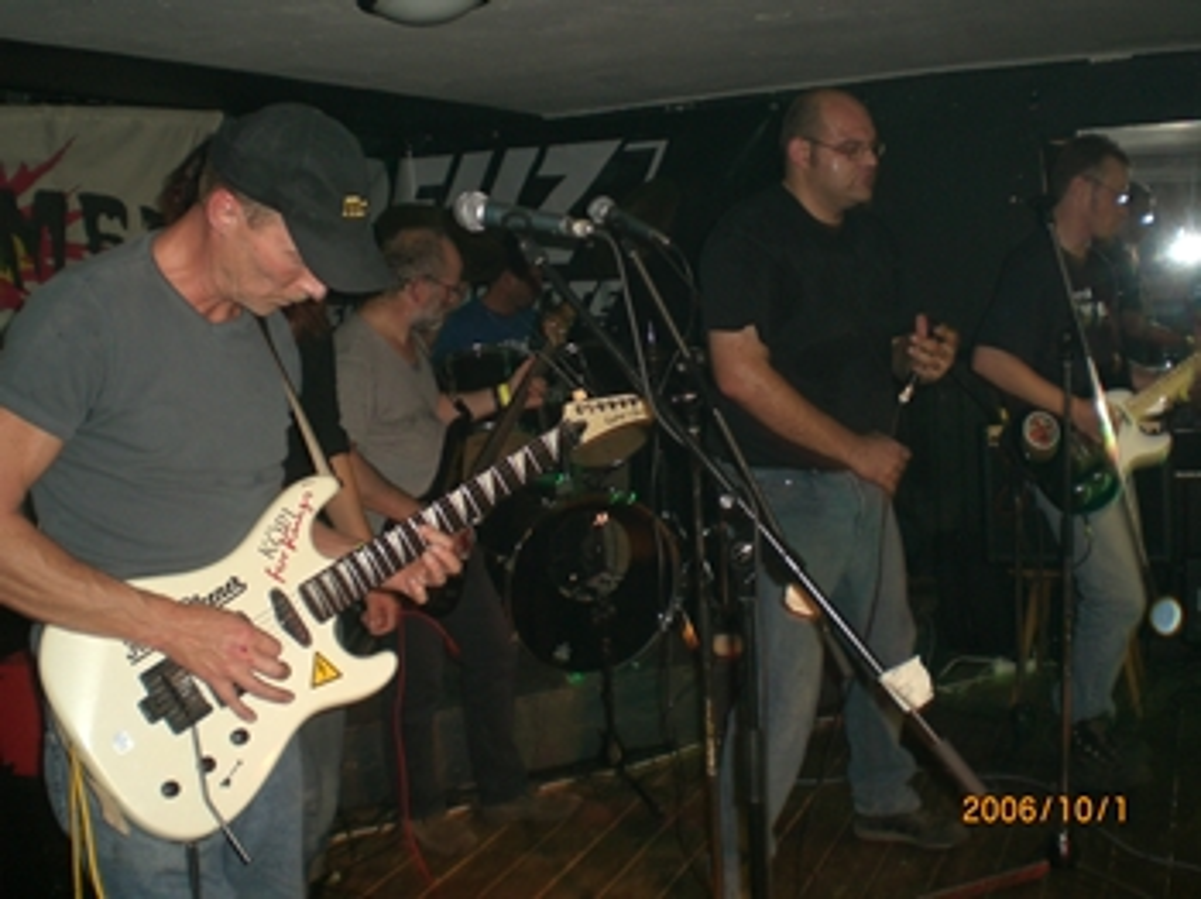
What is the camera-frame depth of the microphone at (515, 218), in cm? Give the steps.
Edge pixels: (452, 209), (590, 220)
True size parallel to the image plane ≈ 18.6 cm
Size in the image = √((590 − 452)² + (220 − 209)²) = 138 px
Focal length ≈ 1320 px
Distance = focal length × true size / size in the image = 1320 × 18.6 / 138 = 177.9 cm
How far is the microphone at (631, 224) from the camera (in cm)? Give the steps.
Edge pixels: (588, 204), (672, 247)
True size parallel to the image plane ≈ 17.6 cm
Size in the image = √((672 − 588)² + (247 − 204)²) = 94 px
Distance = focal length × true size / size in the image = 1320 × 17.6 / 94 = 247.1 cm
